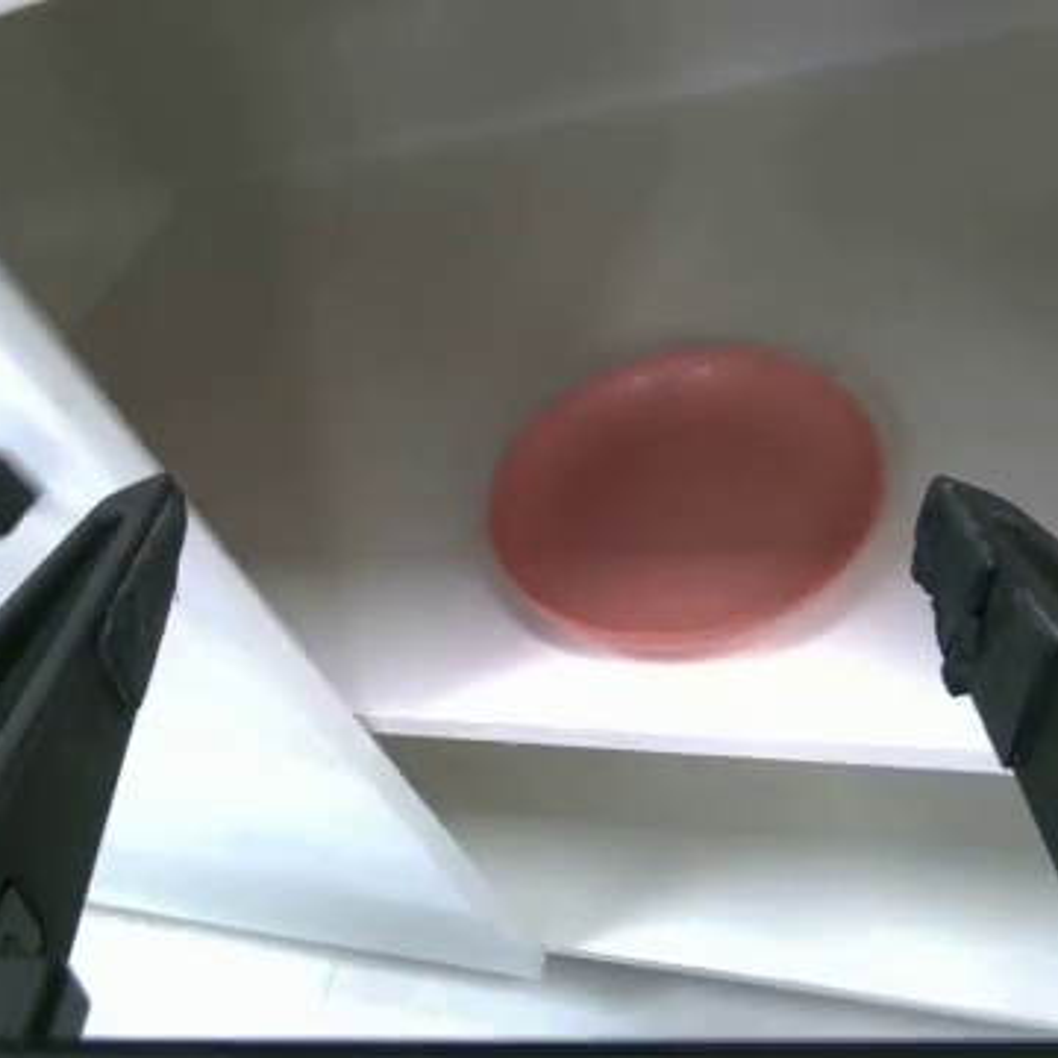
To fit around the plate at [686, 492], the fingers should spread 16.8 centimeters.
